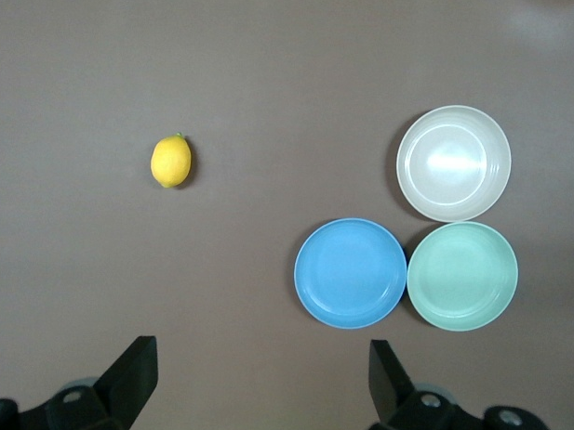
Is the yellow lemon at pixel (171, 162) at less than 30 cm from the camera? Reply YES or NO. NO
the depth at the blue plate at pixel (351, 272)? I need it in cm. about 64.6 cm
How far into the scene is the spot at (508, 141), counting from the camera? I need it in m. about 0.635 m
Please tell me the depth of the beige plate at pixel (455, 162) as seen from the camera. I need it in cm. about 63.0 cm
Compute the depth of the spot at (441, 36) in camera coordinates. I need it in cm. about 62.0 cm
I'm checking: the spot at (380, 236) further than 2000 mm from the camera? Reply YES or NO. NO
